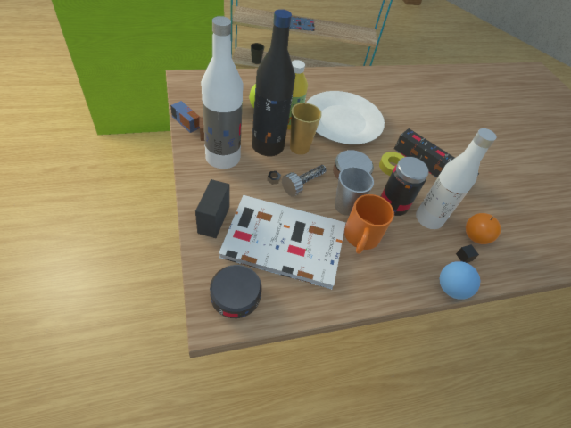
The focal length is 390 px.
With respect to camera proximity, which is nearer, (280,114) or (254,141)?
(280,114)

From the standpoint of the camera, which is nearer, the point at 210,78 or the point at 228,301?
the point at 228,301

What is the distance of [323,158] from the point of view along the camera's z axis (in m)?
0.896

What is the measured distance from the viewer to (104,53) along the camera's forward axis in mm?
1643

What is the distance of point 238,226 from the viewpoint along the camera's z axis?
733 millimetres

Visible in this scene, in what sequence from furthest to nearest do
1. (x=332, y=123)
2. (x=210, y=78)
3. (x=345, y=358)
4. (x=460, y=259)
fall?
(x=345, y=358), (x=332, y=123), (x=460, y=259), (x=210, y=78)

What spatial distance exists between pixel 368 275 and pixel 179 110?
1.813 ft

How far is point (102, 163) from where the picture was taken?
1.853 metres

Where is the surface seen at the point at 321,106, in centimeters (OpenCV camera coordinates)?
(9.3, -27.6, 100.0)

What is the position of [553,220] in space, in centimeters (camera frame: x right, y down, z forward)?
(59.4, 1.5, 86.3)

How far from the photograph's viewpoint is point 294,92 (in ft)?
2.815

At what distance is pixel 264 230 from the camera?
73.5 cm

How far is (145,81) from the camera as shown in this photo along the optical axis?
1.786 meters

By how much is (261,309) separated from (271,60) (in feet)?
1.466

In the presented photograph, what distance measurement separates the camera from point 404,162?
2.445 ft

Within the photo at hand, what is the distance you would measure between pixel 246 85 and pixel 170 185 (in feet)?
3.047

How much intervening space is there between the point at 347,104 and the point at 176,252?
3.156ft
